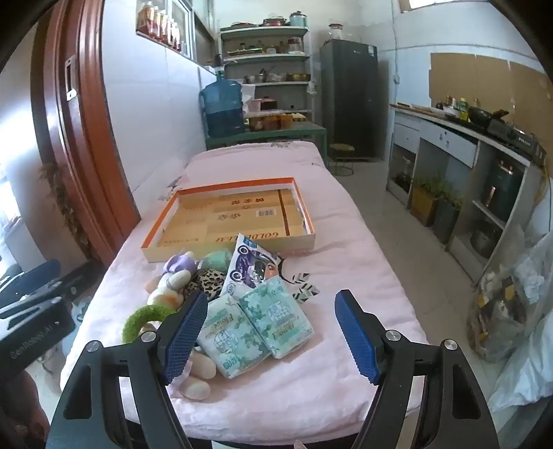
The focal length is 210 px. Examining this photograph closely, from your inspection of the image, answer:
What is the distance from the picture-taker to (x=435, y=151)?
110.2 cm

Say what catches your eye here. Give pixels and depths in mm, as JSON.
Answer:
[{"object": "tissue packs", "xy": [258, 326], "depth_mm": 206}]

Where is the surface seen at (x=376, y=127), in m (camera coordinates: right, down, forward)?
(1.227, -1.291, 2.089)

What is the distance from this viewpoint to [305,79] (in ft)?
6.148

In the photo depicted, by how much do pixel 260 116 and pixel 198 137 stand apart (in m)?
0.445

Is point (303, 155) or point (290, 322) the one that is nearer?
point (290, 322)

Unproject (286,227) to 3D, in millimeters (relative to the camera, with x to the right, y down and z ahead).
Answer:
(25, -17, 392)

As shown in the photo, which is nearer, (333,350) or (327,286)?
(333,350)

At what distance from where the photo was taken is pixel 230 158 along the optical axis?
0.782 m

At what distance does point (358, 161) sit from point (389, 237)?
1470 millimetres

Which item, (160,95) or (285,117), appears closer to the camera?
(160,95)

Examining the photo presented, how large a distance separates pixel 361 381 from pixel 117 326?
32.4cm

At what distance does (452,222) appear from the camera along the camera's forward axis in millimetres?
936

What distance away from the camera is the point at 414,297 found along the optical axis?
0.802m

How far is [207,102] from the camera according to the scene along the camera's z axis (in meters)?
1.146

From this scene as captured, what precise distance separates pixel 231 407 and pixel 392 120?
274.9cm

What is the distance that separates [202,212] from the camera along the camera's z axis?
454 millimetres

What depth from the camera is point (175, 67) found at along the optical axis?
67.0 centimetres
